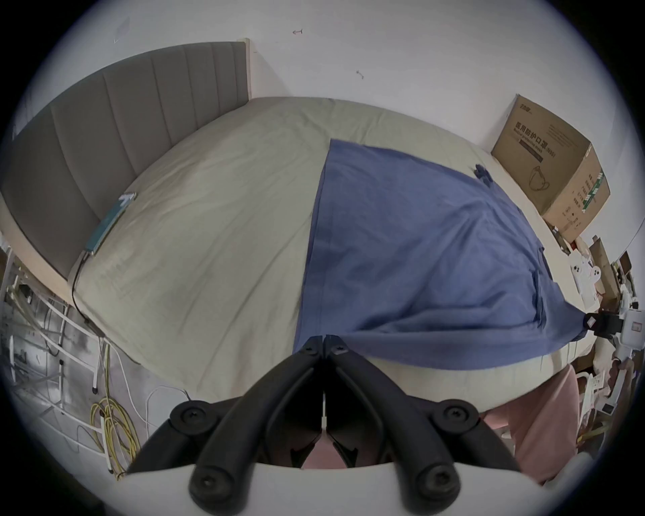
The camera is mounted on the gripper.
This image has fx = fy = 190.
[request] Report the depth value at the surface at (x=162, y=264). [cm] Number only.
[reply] 19.3
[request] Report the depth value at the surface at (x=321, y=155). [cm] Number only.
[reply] 35.7
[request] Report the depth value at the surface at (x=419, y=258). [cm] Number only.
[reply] 23.4
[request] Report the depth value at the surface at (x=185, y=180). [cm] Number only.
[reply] 29.4
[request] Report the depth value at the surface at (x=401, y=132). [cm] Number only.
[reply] 52.9
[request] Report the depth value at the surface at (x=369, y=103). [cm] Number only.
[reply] 75.8
